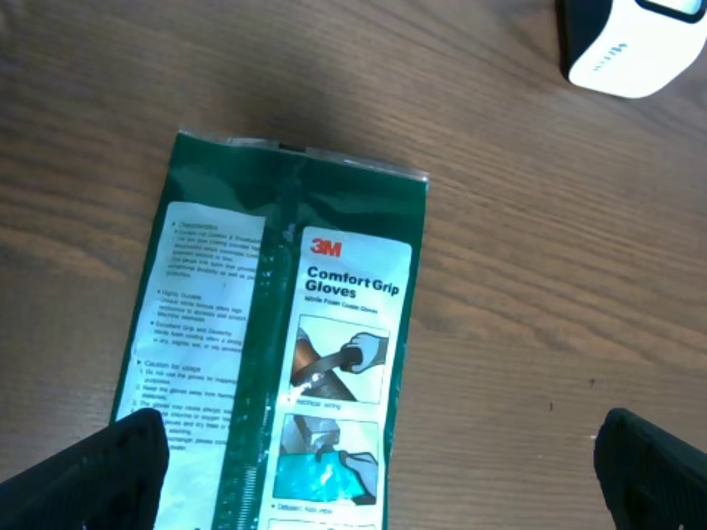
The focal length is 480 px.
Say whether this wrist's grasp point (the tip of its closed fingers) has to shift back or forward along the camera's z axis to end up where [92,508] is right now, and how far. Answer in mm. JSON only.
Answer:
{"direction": "back", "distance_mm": 18}

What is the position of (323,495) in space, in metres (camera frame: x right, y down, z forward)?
(-0.014, 0.109, 0.226)

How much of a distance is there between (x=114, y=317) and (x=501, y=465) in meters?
0.228

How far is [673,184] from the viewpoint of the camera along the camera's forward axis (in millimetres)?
378

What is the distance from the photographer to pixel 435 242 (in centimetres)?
29.8

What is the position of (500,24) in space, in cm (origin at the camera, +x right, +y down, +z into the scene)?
(11.1, -18.2, 35.5)

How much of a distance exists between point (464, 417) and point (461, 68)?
0.236m

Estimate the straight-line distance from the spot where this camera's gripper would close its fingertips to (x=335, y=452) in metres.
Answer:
0.148

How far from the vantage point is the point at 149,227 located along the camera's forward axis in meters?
0.248

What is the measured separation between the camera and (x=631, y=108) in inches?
15.03

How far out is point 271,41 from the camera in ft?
0.958

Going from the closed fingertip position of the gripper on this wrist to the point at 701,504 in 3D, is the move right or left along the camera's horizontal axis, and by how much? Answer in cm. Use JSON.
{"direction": "right", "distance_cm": 4.5}

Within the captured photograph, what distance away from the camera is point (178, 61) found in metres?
0.271

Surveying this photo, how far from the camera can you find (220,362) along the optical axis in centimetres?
23.0

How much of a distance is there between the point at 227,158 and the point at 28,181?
0.306 ft

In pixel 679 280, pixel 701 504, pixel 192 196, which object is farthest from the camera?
pixel 679 280

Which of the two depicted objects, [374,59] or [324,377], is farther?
[374,59]

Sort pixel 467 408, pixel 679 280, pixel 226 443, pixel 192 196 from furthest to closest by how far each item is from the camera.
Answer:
pixel 679 280 > pixel 467 408 > pixel 192 196 > pixel 226 443

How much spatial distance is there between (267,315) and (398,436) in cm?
10.1

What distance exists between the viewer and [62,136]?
0.245 metres

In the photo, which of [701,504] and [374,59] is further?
[374,59]

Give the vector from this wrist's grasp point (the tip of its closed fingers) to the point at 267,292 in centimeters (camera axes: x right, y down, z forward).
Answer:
(-4.6, -2.0, 14.3)

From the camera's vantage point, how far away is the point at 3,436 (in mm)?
212

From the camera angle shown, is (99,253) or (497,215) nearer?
(99,253)

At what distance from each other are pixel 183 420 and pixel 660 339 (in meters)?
0.326

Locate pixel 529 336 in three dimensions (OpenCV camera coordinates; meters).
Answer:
(0.114, 0.046, 0.305)

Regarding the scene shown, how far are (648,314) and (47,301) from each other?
0.378 meters
